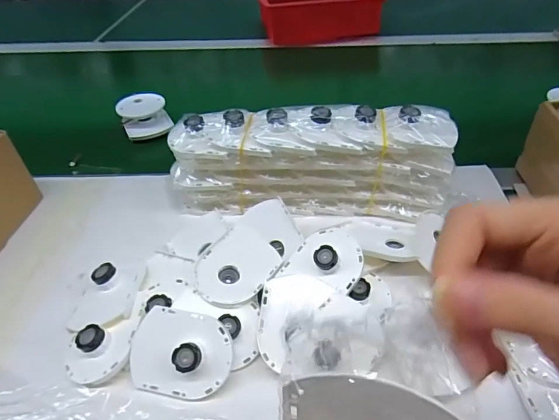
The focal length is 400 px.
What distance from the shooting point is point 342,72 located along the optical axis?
2385 mm

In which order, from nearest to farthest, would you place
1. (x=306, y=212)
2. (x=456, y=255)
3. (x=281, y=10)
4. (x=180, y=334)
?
(x=456, y=255)
(x=180, y=334)
(x=306, y=212)
(x=281, y=10)

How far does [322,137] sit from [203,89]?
247.0cm

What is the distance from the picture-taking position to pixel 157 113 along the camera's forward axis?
58.7cm

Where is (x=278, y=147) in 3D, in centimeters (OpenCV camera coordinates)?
(0.0, -5.7, 36.9)

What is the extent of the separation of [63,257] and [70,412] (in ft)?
0.543

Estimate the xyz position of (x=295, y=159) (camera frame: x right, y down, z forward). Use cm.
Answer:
(1.5, -4.8, 38.0)

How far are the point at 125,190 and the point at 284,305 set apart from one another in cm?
25.9

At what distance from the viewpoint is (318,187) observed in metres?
0.406

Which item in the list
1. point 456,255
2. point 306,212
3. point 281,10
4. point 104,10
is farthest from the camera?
point 104,10

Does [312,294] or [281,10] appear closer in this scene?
[312,294]

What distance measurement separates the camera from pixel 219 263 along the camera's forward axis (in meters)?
0.352

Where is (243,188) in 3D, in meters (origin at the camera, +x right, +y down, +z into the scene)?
(-0.036, -0.022, 0.410)

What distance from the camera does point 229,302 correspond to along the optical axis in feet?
1.074

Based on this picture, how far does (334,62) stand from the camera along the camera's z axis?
2369mm

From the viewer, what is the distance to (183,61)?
2548mm

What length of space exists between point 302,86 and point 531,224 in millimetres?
2555

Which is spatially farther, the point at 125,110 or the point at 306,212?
the point at 125,110

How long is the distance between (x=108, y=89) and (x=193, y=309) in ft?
8.471

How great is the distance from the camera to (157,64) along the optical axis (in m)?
2.533

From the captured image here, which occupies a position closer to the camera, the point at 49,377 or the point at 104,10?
the point at 49,377

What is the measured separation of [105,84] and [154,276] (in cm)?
251.7

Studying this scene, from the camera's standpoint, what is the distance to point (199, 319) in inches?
12.22
